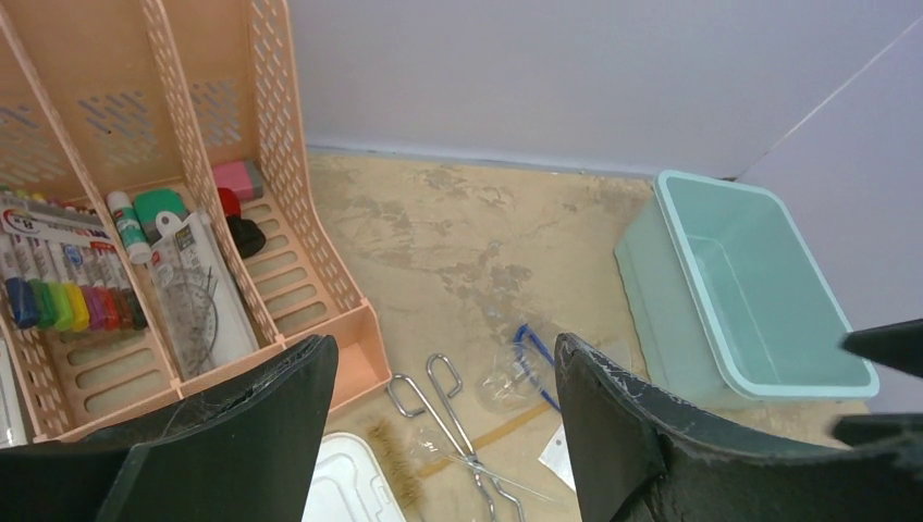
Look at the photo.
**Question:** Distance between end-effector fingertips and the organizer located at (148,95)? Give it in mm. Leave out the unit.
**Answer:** 425

